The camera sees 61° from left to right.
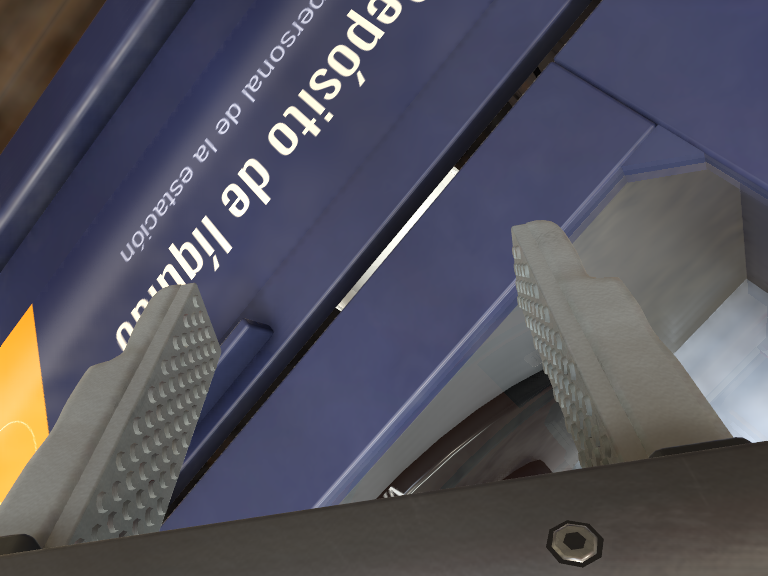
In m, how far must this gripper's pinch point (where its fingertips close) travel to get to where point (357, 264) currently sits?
0.183

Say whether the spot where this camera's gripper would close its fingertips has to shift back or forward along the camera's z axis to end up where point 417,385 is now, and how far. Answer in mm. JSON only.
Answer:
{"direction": "forward", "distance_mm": 141}

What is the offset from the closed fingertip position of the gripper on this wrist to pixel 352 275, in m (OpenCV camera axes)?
(-0.011, -0.007, 0.186)

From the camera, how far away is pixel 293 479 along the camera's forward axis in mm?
315

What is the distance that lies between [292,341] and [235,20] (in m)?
0.217

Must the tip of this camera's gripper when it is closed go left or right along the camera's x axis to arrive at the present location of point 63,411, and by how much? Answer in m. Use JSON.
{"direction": "left", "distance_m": 0.050}

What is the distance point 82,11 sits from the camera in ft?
1.681

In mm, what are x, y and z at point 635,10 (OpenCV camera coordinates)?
(109, -120, 284)

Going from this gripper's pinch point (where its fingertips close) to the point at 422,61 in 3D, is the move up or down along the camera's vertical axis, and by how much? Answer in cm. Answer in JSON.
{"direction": "up", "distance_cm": 11.7}

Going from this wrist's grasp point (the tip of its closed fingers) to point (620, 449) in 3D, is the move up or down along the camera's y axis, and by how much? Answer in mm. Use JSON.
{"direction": "down", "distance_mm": 20}

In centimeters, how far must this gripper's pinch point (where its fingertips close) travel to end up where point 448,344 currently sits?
14.5

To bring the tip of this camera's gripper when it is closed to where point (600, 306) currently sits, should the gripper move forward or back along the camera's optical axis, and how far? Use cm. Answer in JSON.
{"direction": "back", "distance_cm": 4.3}

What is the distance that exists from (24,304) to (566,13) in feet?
1.299

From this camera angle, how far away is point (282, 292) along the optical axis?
1.146ft

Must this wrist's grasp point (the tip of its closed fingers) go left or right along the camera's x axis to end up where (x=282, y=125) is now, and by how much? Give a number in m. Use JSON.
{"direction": "left", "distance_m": 0.052}

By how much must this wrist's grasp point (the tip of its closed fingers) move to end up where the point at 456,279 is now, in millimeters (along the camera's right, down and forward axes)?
(38, -5, 144)

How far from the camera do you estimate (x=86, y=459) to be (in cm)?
10.0

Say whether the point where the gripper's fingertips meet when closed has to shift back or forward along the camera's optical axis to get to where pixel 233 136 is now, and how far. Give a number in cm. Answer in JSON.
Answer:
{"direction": "forward", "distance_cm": 24.2}

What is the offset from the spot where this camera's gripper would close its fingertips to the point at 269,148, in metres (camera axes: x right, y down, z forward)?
(-0.060, -0.081, 0.225)

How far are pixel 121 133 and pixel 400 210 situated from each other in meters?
0.234
